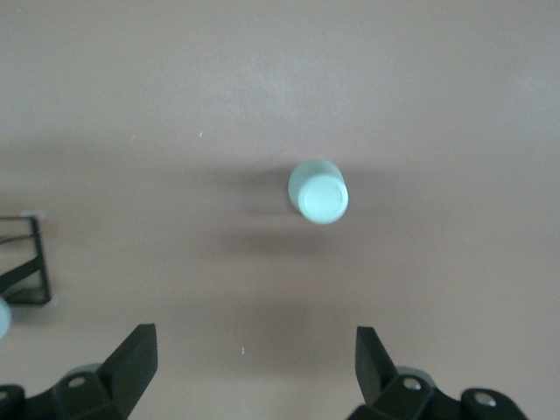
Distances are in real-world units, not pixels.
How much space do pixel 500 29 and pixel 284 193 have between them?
33.4cm

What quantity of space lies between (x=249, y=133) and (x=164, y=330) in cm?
32.0

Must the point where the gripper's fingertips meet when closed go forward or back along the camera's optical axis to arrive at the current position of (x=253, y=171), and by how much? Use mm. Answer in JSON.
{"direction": "forward", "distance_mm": 289}

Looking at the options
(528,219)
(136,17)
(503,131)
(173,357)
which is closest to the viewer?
(136,17)

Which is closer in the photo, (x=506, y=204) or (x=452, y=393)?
(x=506, y=204)

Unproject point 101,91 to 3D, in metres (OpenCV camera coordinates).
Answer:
(-0.230, -0.152, 0.427)

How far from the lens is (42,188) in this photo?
1.498 feet

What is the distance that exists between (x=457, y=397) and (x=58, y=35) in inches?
29.67

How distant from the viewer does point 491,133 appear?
44.1 cm

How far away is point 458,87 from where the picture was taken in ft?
1.402

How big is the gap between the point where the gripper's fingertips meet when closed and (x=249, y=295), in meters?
0.341

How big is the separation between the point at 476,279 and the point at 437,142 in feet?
0.697

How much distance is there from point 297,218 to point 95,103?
0.301 metres

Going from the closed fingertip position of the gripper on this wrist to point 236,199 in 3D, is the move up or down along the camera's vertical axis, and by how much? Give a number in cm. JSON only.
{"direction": "up", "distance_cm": 7.6}

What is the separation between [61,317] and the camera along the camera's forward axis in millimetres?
504

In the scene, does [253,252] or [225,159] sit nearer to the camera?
[225,159]

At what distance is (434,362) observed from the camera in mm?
526

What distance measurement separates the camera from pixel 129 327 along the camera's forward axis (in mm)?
508

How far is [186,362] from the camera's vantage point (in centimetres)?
52.4

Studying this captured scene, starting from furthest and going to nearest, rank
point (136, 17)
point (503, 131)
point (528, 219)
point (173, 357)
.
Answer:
point (173, 357)
point (528, 219)
point (503, 131)
point (136, 17)

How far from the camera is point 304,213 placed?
38.5cm

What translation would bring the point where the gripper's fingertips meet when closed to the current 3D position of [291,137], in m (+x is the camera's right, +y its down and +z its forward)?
(0.023, -0.156, 0.278)

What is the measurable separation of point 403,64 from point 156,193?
36.3cm

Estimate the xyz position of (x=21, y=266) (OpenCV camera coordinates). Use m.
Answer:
(-0.344, 0.073, 0.442)

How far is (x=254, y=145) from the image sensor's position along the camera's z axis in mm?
444

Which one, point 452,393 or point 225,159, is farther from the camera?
point 452,393

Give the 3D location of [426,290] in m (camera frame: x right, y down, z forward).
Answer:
(0.212, 0.116, 0.496)
